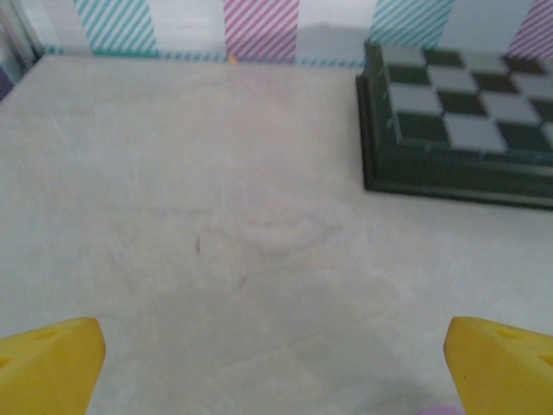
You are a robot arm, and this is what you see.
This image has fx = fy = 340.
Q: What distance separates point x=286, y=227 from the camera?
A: Roughly 251 millimetres.
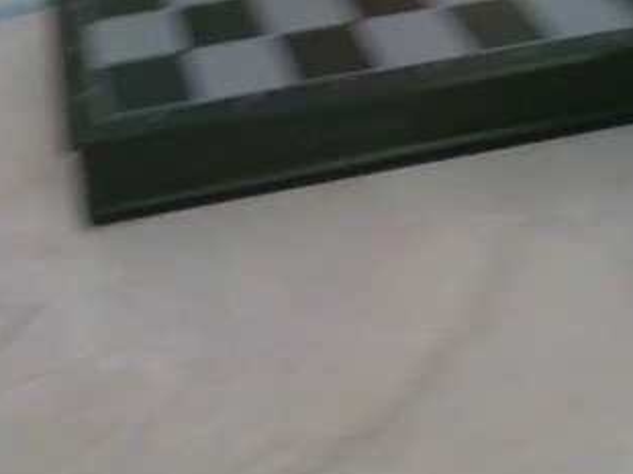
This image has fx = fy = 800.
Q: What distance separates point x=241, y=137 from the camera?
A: Roughly 334 millimetres.
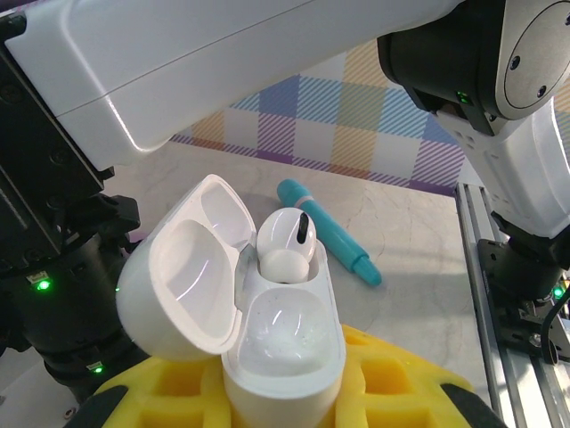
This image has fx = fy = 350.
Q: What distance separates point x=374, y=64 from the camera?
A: Roughly 659 millimetres.
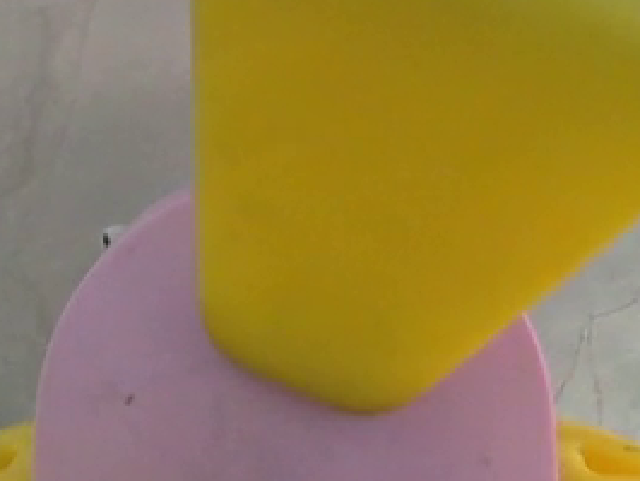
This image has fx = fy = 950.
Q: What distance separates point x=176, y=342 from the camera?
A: Roughly 69 millimetres.
